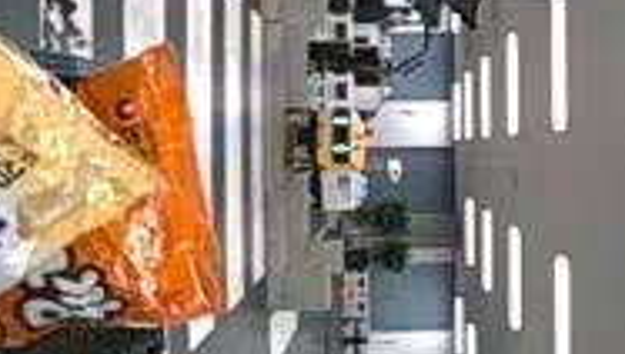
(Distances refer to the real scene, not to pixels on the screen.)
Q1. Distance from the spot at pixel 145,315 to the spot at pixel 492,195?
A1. Around 982 centimeters

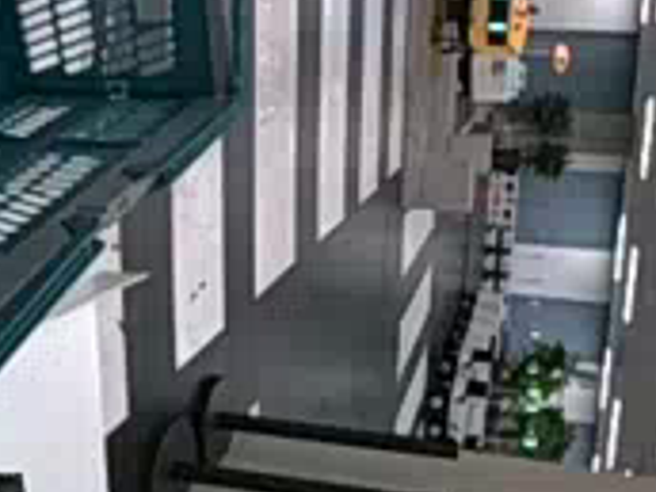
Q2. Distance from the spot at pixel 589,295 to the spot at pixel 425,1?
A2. Around 753 centimeters

